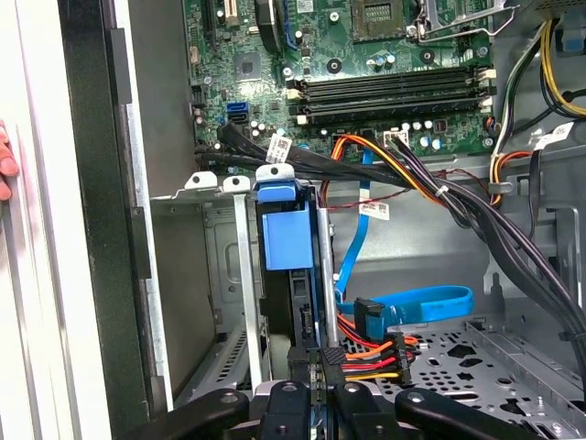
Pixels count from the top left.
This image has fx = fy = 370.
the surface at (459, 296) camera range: 7.0 in
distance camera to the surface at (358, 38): 11.6 in
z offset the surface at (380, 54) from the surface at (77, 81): 5.7 in
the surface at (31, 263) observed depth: 13.5 in
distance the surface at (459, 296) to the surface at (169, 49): 9.8 in
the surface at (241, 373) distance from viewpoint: 9.2 in
